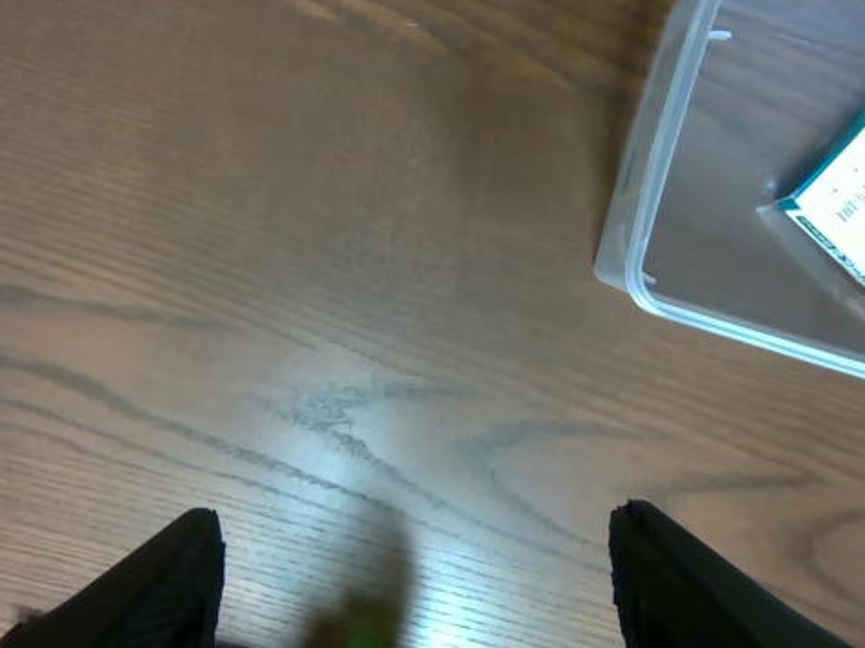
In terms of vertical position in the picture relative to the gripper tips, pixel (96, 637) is further down.
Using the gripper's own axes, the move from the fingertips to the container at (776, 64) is 0.190 m right, 0.058 m up and 0.291 m forward.
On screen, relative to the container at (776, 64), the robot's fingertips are lower.
